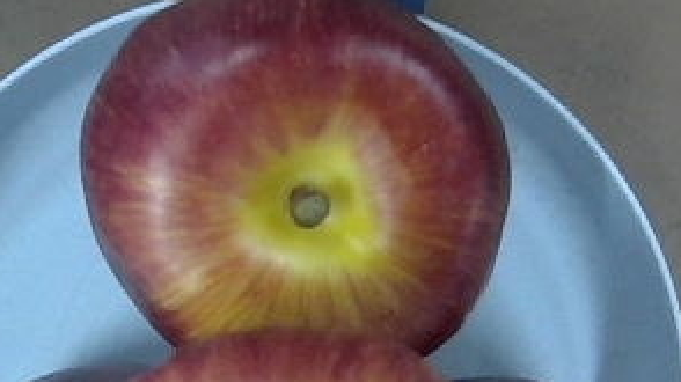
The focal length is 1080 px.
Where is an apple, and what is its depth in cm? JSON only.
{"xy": [295, 153], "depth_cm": 17.6}
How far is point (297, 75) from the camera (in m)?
0.173
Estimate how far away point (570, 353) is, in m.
0.250
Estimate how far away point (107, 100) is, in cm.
18.4
